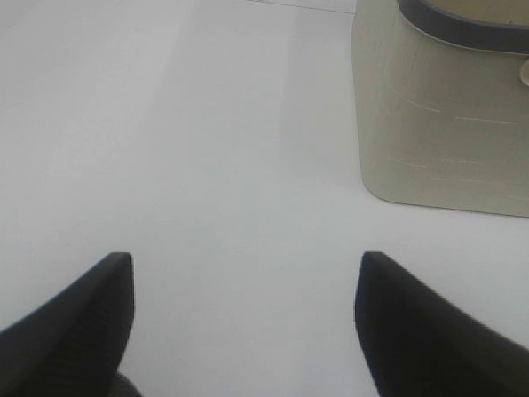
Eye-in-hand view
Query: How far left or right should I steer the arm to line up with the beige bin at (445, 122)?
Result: 6.4 in right
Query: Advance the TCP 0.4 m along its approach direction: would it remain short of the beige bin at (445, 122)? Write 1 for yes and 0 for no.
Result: 0
